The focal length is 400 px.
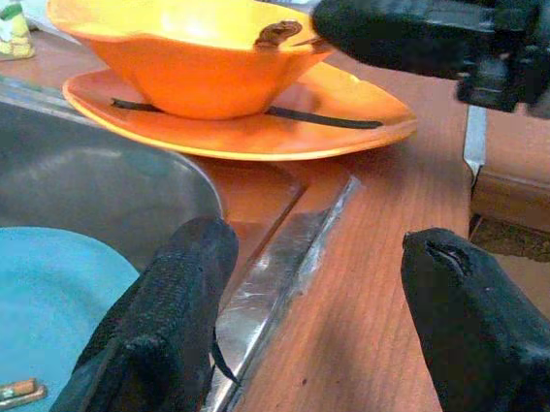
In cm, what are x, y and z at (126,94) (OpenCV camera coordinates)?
(-10.3, -7.7, 27.3)

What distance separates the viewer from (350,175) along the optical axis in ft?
0.76

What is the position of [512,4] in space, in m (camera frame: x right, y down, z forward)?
(0.094, -0.080, 0.153)

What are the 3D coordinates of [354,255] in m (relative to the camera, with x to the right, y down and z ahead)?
(0.037, 0.023, 0.183)

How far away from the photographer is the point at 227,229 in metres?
0.10

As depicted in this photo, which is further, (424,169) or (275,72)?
(424,169)

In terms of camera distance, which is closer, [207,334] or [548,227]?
[207,334]

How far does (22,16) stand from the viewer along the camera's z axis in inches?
14.94

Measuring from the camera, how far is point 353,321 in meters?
0.15

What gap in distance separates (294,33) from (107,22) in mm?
163

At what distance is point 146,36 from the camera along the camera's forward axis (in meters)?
0.18

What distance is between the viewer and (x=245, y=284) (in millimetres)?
157

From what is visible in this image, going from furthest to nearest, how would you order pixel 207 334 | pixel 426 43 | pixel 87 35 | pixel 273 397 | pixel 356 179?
pixel 356 179, pixel 87 35, pixel 426 43, pixel 273 397, pixel 207 334

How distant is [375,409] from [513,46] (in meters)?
0.15

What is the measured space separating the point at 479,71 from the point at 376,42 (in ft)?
0.15

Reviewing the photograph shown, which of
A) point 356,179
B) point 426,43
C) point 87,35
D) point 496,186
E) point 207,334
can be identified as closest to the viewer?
point 207,334

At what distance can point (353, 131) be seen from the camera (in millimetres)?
266

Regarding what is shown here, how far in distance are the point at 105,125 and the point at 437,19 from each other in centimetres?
16.9

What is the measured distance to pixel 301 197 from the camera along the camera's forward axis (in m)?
0.21

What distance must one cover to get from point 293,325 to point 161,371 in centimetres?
9.5

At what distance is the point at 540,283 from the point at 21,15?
526mm

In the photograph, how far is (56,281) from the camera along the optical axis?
25.1cm

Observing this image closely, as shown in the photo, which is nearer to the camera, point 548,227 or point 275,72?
point 275,72
